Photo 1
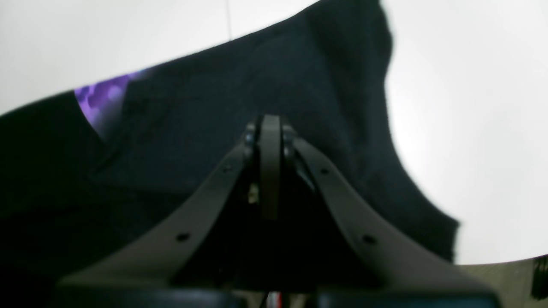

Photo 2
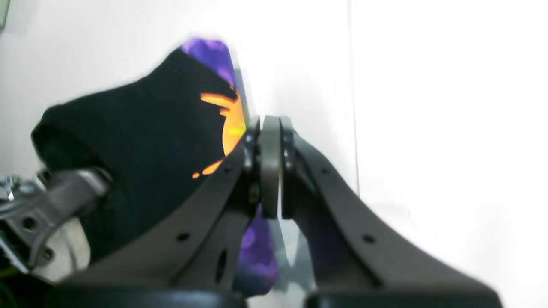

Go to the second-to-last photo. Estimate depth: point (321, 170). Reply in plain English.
Its depth is about 85 millimetres.

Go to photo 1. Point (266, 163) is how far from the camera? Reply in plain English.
Its depth is about 96 millimetres.

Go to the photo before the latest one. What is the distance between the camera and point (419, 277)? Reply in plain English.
Somewhere near 47 millimetres.

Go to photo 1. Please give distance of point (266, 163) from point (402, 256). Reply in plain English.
Somewhere around 57 millimetres.

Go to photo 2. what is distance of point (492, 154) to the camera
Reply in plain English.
Depth: 164 millimetres.

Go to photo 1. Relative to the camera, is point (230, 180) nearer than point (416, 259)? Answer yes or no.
No

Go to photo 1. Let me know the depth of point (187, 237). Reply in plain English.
Its depth is about 59 millimetres.

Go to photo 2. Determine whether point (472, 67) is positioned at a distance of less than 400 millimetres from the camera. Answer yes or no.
Yes

